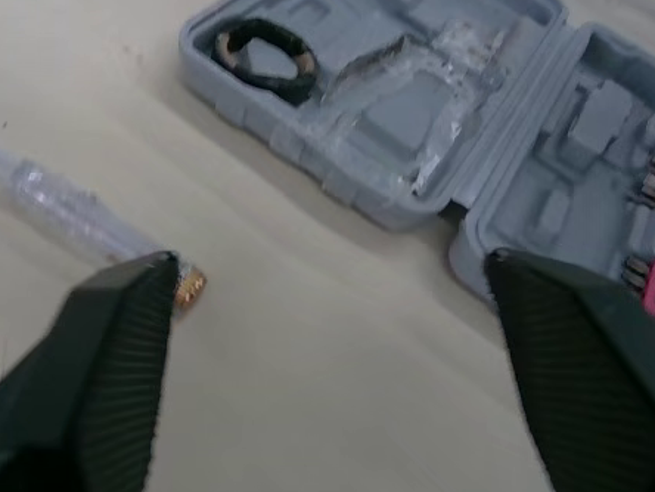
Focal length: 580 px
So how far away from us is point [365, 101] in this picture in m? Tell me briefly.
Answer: That's 0.238 m.
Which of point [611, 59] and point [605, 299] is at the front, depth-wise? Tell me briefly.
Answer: Closer: point [605, 299]
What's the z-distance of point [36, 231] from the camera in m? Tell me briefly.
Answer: Maybe 0.171 m.
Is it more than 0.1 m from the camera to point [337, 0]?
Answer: yes
